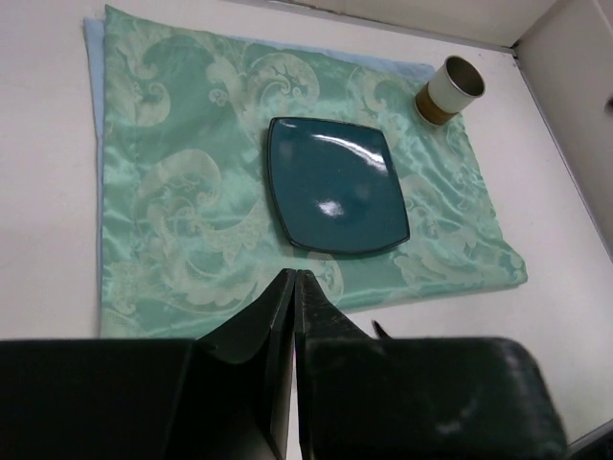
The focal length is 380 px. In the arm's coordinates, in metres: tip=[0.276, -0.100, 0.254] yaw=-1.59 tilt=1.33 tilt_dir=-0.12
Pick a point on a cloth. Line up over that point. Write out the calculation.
Cloth: pixel (194, 244)
Going straight down, the gripper lands at: (206, 350)
Gap right in the picture ≈ -0.023 m
Gap up in the picture ≈ 0.104 m
Picture right, in the arm's axes = (cos(yaw), sin(yaw)) = (cos(-1.59), sin(-1.59)) = (-0.019, -1.000)
Picture up, in the arm's axes = (-sin(yaw), cos(yaw)) = (1.000, -0.019)
Move = gap right × picture right + gap up × picture up = -0.023 × (-0.019, -1.000) + 0.104 × (1.000, -0.019) = (0.104, 0.021) m
Target = tip + move = (0.276, -0.100) + (0.104, 0.021) = (0.380, -0.079) m
Distance to move = √(0.104² + 0.021²) = 0.106 m
Lined up to begin with (within 0.02 m)? 0.106 ≥ 0.02, so no
